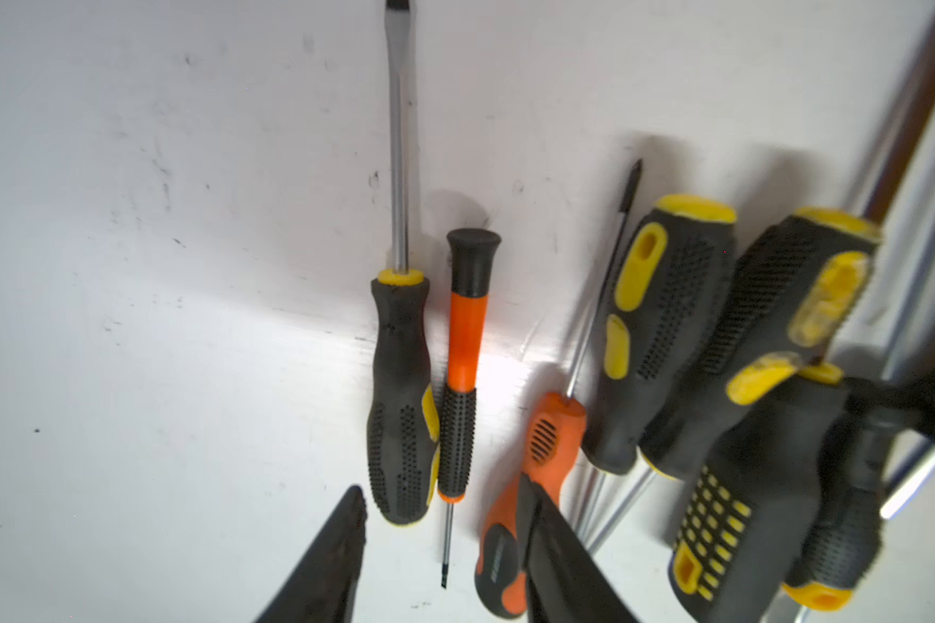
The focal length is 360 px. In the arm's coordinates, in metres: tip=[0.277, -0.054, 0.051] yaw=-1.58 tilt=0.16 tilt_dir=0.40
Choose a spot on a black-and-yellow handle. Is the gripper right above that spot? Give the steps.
Black-and-yellow handle: at (666, 298)
Where the gripper would land: (445, 426)
Error right in the picture ≈ 0.056 m
Error up in the picture ≈ 0.049 m
Picture right, in the arm's axes = (cos(yaw), sin(yaw)) = (cos(-1.58), sin(-1.58)) = (-0.009, -1.000)
Picture up, in the arm's axes = (-sin(yaw), cos(yaw)) = (1.000, -0.009)
Move = error right × picture right + error up × picture up = 0.056 × (-0.009, -1.000) + 0.049 × (1.000, -0.009) = (0.048, -0.056) m
New position = tip + move = (0.277, -0.054) + (0.048, -0.056) = (0.325, -0.110) m
Length of the move = √(0.048² + (-0.056)²) = 0.074 m
Lined up (within 0.02 m)? 0.074 ≥ 0.02, so no
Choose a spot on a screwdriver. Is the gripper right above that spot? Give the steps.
Screwdriver: at (473, 242)
Where the gripper would land: (445, 426)
Error right in the picture ≈ 0.008 m
Error up in the picture ≈ 0.059 m
Picture right, in the arm's axes = (cos(yaw), sin(yaw)) = (cos(-1.58), sin(-1.58)) = (-0.009, -1.000)
Picture up, in the arm's axes = (-sin(yaw), cos(yaw)) = (1.000, -0.009)
Move = error right × picture right + error up × picture up = 0.008 × (-0.009, -1.000) + 0.059 × (1.000, -0.009) = (0.059, -0.009) m
New position = tip + move = (0.277, -0.054) + (0.059, -0.009) = (0.336, -0.063) m
Length of the move = √(0.059² + (-0.009)²) = 0.060 m
Lined up (within 0.02 m)? 0.060 ≥ 0.02, so no
